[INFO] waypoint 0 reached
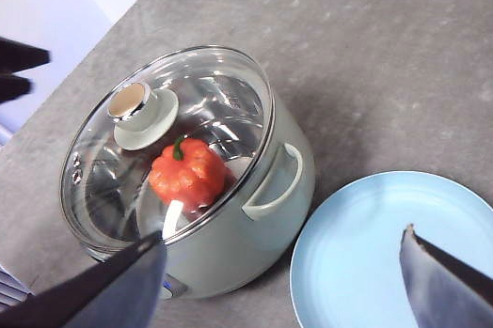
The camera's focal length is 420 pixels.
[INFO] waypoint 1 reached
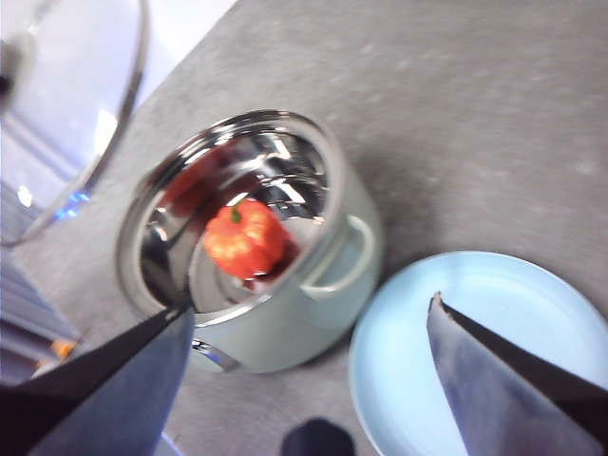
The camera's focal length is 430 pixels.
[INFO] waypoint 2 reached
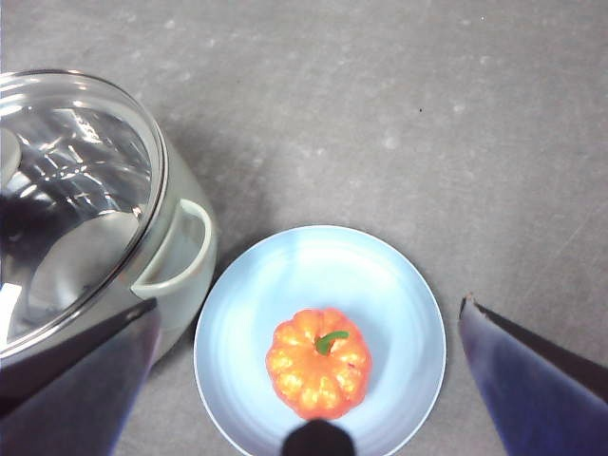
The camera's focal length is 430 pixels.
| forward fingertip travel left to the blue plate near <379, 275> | 22cm. |
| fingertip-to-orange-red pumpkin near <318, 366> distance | 18cm. |
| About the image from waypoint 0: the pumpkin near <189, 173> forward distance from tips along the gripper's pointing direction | 28cm. |
